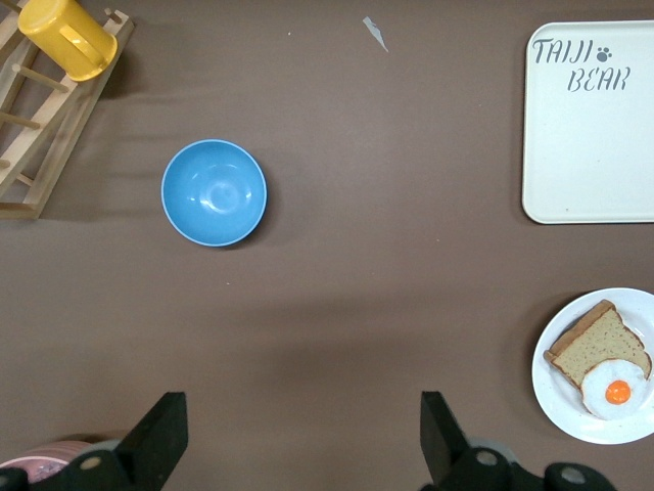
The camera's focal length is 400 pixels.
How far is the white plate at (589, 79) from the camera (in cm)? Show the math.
Actual size ~ 26.8 cm
Opposite edges: (588, 23), (588, 222)
Apparent size = 222 - 23 = 199 px
Distance = focal length * actual size / apparent size = 400 * 26.8 / 199 = 53.9 cm
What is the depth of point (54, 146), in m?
0.535
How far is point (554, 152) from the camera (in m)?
0.543
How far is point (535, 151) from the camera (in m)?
0.543
